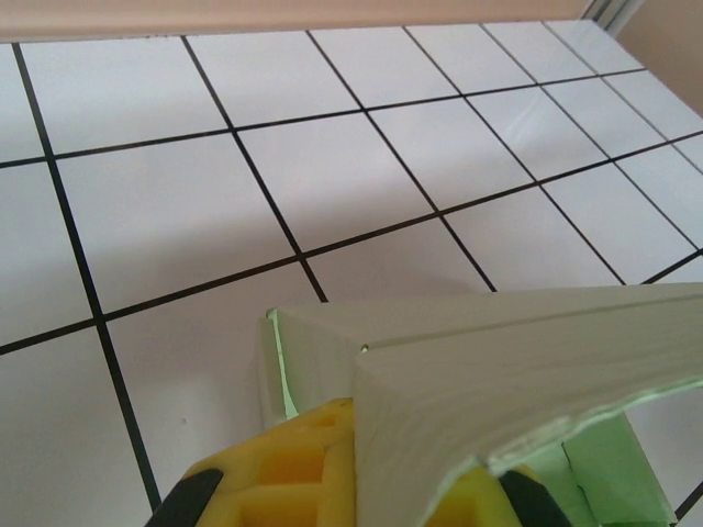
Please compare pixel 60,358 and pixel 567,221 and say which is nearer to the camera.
pixel 60,358
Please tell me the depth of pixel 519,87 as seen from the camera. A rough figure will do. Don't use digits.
three hundred ninety-six millimetres
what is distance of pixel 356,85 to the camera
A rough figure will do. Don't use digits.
three hundred thirty-one millimetres
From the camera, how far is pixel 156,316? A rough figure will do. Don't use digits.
one hundred ninety-eight millimetres
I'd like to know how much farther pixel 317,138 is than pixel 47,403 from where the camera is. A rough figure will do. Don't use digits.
one hundred twenty millimetres
